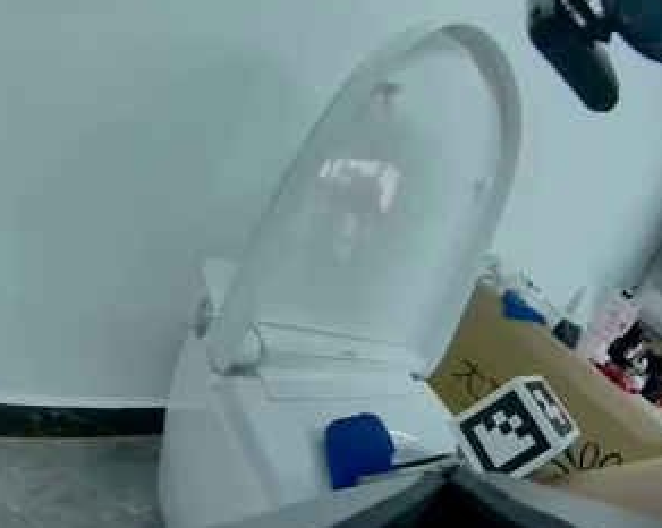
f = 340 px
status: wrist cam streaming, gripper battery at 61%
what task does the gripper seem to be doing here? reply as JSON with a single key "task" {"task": "using a blue-headed tool at the toilet, possibly cleaning it"}
Say the depth of the spot near (354,447). No need to be exact. Approximately 321mm
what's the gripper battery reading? 61%
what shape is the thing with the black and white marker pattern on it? It's shaped like a cube.
Tell me the distance between the camera and the toilet near (345,268). No need to be exact. Approximately 471mm
How much distance separates the camera from the spot at pixel (465,270)? No need to be exact. Approximately 573mm
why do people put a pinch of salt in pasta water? It seasons the pasta as it cooks.
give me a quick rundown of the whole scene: A white toilet with its lid up stands against a pale wall, with a grey floor at the lower left. A blue-headed item and a marker block are in front of it near the gripper. On the right there's a brown box with handwriting on it and a jumble of items behind.
